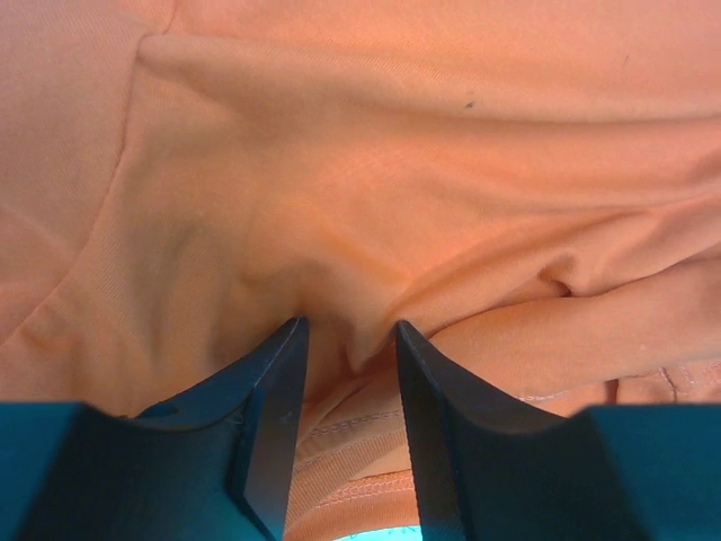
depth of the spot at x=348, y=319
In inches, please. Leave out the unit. 5.9
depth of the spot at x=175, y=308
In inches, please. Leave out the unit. 5.2
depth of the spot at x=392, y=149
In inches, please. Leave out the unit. 5.2
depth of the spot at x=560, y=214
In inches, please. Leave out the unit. 6.4
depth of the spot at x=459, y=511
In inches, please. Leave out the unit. 2.5
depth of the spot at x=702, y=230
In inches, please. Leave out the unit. 7.2
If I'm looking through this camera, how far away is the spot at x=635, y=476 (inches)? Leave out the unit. 1.2
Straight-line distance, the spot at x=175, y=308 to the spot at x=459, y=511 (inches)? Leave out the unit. 4.0
